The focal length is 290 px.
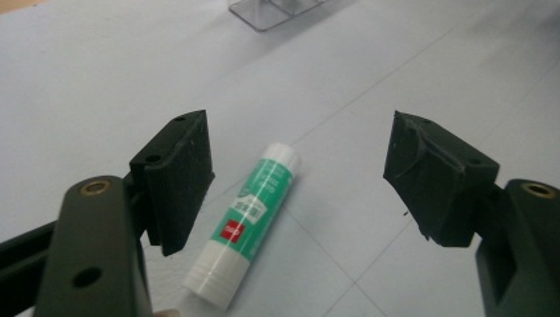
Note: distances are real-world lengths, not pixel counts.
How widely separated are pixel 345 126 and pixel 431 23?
0.18 metres

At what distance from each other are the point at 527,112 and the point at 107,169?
0.33 m

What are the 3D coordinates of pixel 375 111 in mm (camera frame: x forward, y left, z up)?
(229, -77, 38)

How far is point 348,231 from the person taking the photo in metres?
0.18

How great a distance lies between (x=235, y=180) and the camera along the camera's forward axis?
192 millimetres

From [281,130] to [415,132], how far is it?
0.426ft

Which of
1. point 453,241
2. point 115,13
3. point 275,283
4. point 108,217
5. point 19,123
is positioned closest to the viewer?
point 108,217

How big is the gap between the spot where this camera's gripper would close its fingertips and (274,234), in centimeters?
8.3

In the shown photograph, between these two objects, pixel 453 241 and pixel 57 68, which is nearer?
pixel 453 241

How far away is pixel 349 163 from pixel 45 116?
229 mm

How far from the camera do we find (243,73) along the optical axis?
24.8cm

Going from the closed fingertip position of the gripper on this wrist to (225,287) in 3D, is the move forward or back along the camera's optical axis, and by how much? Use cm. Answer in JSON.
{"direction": "forward", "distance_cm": 3.1}

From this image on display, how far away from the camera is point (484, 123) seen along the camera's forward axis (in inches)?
8.96

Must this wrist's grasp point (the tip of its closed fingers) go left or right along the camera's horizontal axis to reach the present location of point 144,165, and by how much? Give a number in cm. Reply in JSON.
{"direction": "left", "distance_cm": 4.1}

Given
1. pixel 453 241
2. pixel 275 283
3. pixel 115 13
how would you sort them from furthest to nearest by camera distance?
pixel 115 13 → pixel 275 283 → pixel 453 241

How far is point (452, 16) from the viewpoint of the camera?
30.8 cm

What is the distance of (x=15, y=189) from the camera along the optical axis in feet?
0.60

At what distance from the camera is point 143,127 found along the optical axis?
0.21 meters

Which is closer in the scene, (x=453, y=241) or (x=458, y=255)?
(x=453, y=241)

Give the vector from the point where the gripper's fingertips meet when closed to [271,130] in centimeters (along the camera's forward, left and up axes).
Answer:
(10.8, 1.1, 1.7)

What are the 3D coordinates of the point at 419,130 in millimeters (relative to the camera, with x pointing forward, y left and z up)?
(94, -46, 9)

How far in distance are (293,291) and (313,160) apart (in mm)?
86

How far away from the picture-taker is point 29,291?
2.50 inches

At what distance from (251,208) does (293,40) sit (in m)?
0.19

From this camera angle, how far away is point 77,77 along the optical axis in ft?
0.78

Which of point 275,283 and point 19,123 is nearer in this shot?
point 275,283

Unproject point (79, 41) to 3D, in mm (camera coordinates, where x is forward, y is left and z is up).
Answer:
(263, 185, 109)
